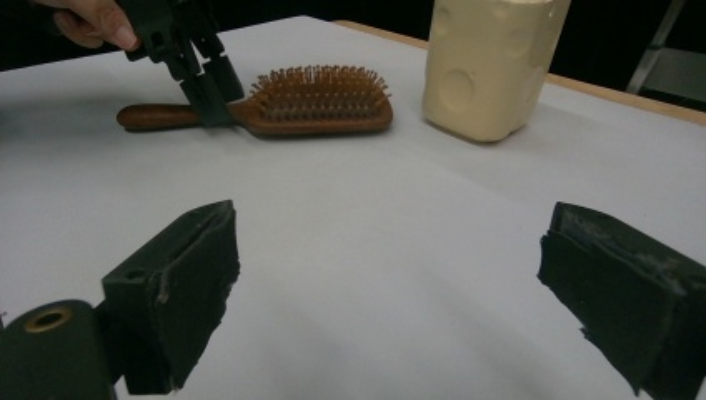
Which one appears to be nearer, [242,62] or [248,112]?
[248,112]

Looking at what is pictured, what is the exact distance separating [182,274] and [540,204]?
9.38 inches

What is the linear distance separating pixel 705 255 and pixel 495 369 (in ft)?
0.515

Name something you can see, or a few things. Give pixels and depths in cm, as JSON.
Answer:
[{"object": "cup", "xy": [487, 64], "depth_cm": 26.2}, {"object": "hairbrush", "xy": [320, 104], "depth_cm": 29.3}]

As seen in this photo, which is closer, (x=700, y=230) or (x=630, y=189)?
(x=700, y=230)

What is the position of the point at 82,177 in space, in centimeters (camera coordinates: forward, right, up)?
(26.5, -19.9, 1.7)

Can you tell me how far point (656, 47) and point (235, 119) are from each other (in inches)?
64.01

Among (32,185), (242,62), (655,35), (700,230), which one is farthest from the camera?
(655,35)

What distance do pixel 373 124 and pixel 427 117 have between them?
5.6 centimetres

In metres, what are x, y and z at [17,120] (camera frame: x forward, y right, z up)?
(0.335, -0.311, 0.074)

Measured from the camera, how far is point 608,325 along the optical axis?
7.3 cm

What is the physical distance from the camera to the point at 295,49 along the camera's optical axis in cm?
50.2

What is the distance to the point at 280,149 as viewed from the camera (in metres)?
0.297

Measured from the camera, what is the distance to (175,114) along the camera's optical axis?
316 millimetres

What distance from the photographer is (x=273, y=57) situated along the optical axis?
1.553 ft

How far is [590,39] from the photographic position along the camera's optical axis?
142.9cm

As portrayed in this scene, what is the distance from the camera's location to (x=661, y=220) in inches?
9.13

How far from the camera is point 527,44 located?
25.0 cm
